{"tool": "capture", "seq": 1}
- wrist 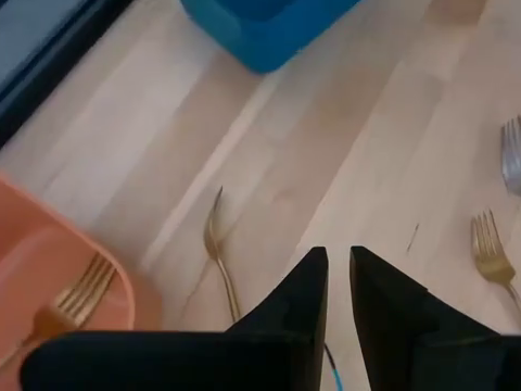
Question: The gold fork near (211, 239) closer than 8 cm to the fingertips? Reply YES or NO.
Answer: NO

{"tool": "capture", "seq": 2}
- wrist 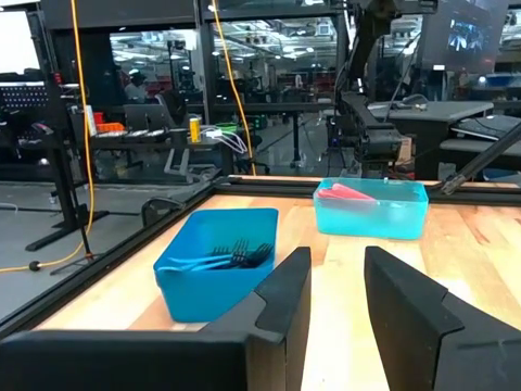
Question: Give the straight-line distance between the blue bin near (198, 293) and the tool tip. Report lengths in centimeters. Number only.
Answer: 29

